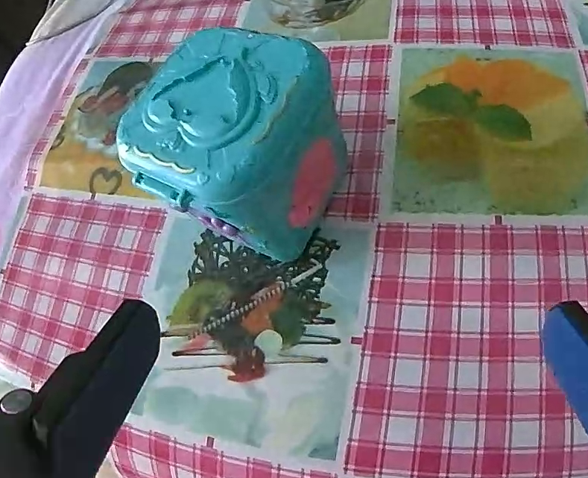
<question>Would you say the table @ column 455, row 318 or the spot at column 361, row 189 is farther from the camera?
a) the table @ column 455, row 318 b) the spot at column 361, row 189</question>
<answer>b) the spot at column 361, row 189</answer>
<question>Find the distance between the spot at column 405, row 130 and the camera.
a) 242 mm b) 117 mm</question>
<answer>a) 242 mm</answer>
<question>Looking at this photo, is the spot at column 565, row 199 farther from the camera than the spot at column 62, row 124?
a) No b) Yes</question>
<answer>a) No</answer>
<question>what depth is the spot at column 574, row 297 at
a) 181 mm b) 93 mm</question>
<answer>a) 181 mm</answer>
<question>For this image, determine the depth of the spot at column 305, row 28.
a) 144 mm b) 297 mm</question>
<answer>b) 297 mm</answer>
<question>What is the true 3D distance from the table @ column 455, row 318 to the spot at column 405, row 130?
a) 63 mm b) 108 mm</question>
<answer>b) 108 mm</answer>
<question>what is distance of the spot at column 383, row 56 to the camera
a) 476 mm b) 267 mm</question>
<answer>b) 267 mm</answer>
